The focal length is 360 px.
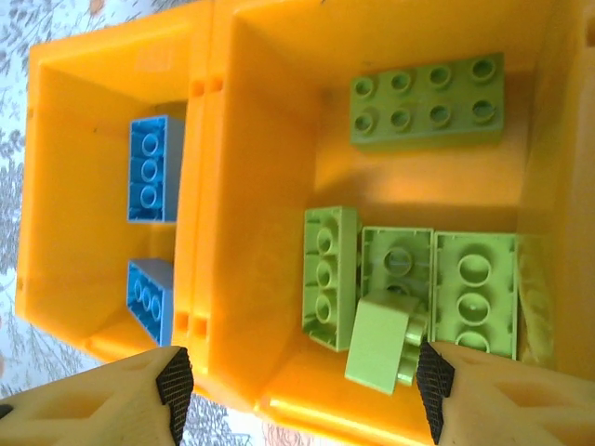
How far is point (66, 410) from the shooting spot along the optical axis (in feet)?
0.219

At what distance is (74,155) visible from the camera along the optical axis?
0.199 metres

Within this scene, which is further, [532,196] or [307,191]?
[307,191]

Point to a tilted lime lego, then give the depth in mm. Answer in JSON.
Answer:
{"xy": [379, 338], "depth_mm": 134}

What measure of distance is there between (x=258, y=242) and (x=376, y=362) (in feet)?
0.216

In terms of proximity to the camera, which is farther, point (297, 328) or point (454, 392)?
point (297, 328)

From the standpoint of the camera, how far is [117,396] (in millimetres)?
66

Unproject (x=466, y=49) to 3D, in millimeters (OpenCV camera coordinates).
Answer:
(64, -67, 140)

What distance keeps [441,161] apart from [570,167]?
8.3 centimetres

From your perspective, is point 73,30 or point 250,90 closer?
point 250,90

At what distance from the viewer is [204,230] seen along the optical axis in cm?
13.2

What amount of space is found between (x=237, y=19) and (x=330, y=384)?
0.497 ft

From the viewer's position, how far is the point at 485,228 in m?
0.159

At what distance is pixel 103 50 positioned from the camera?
164mm

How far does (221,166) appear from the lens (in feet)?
0.427

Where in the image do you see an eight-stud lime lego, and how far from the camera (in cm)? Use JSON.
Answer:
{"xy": [429, 98], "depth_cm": 15.1}

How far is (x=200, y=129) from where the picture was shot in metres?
0.134

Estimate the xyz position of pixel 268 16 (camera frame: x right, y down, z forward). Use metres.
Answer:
(-0.011, -0.073, 0.127)

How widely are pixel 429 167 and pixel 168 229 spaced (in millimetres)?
166
